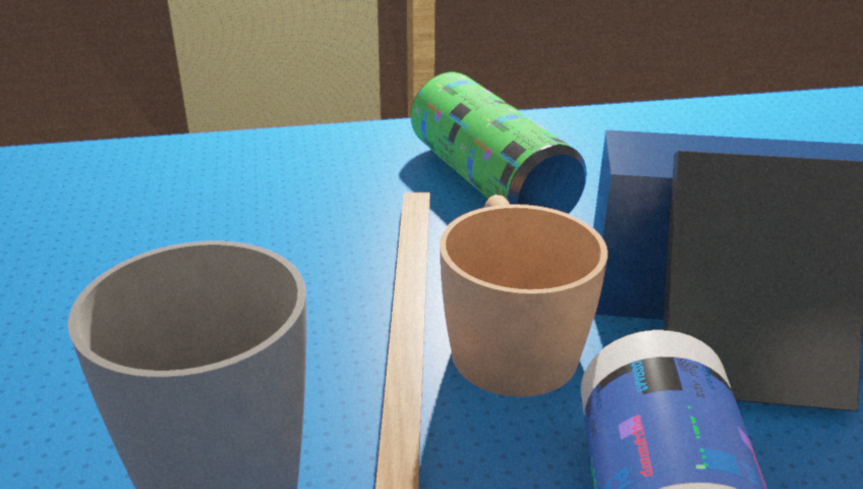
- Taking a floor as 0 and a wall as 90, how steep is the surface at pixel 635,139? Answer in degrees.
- 0 degrees.
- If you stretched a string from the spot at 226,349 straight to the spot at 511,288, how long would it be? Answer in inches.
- 4.4 inches.
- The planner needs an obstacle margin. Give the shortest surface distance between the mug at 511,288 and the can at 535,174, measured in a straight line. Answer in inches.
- 1.3 inches.
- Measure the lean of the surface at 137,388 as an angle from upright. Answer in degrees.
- 3 degrees.
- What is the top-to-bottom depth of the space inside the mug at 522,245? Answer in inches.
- 2.2 inches.
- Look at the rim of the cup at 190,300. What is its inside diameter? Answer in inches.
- 2.7 inches.
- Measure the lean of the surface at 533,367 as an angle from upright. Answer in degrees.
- 8 degrees.
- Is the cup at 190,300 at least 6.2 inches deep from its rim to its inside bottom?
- No.
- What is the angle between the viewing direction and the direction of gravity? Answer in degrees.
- 58 degrees.
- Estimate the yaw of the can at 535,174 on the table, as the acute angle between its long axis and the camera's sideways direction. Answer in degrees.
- 63 degrees.
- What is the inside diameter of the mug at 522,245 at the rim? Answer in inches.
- 2.6 inches.
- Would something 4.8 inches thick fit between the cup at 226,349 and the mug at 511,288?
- No.
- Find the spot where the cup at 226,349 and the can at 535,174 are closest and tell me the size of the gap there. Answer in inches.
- 7.5 inches.
